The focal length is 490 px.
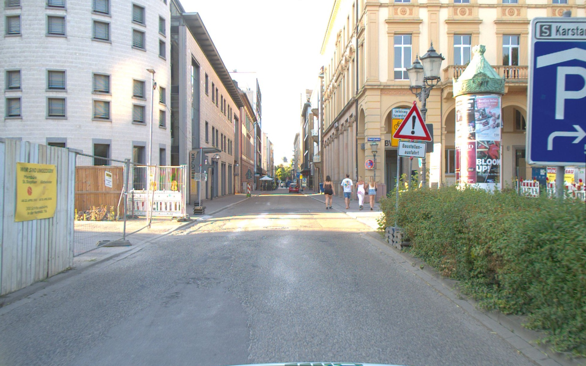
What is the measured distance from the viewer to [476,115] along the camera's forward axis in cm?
1486

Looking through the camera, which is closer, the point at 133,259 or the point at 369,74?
the point at 133,259

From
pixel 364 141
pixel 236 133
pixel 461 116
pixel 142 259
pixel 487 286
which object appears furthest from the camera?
pixel 236 133

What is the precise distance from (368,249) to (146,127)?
17.6 metres

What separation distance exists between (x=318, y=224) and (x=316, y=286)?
9416 millimetres

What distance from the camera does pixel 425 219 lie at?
28.4 ft

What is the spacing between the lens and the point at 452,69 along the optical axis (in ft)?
100

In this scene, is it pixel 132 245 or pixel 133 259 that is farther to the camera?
pixel 132 245

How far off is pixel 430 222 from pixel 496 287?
2.23 m

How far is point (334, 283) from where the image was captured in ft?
24.4

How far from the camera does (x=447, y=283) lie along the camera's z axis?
7292mm

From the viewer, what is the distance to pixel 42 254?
756 cm

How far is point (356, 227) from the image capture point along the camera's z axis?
15.8 metres

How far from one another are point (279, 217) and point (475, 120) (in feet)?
28.0

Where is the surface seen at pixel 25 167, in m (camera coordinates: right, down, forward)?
(-3.82, -0.16, 6.92)

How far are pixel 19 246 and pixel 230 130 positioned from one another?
49.4m

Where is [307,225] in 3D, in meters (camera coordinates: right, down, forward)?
(0.31, 1.41, 16.13)

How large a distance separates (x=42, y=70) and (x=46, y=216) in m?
17.8

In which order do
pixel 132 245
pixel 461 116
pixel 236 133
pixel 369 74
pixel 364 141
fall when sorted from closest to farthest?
pixel 132 245, pixel 461 116, pixel 369 74, pixel 364 141, pixel 236 133

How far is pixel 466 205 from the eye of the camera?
7126 mm

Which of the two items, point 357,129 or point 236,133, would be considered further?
point 236,133

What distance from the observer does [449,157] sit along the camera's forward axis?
36.1 m

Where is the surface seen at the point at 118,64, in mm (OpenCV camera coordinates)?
(-8752, -5368, 24081)
